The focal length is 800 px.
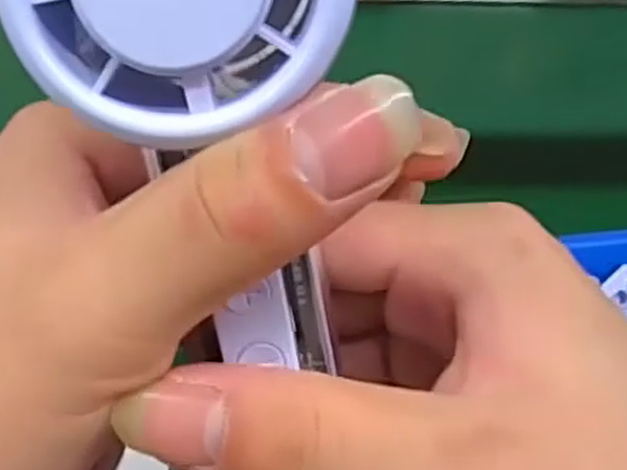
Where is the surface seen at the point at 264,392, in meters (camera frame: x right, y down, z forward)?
(-0.009, 0.028, 0.147)

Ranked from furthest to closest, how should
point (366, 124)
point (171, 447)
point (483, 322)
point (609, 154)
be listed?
point (609, 154)
point (483, 322)
point (171, 447)
point (366, 124)

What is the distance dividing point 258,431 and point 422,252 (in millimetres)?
56

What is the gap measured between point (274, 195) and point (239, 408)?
0.044 m

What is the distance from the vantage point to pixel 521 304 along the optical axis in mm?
167

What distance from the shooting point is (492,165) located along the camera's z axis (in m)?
1.264

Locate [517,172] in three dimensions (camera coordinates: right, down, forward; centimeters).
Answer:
(30.4, -9.7, 124.8)

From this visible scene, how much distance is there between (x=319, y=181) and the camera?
12.3 centimetres

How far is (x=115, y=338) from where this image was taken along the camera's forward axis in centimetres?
13.1

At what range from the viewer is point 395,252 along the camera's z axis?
17.9 cm

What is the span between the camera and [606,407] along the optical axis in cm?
16.0

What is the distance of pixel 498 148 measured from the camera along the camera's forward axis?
4.078 ft

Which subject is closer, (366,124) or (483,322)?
(366,124)

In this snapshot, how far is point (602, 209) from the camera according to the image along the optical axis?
3.978 ft

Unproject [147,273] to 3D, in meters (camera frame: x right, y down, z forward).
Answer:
(-0.027, 0.006, 0.127)

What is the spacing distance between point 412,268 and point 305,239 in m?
0.054

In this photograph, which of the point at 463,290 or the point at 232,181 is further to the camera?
the point at 463,290

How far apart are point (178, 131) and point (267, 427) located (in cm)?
5.5

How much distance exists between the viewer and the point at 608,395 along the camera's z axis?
0.161m

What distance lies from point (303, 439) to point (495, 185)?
1173mm

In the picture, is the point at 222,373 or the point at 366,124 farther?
the point at 222,373

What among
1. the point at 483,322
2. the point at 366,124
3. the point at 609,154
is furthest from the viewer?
the point at 609,154
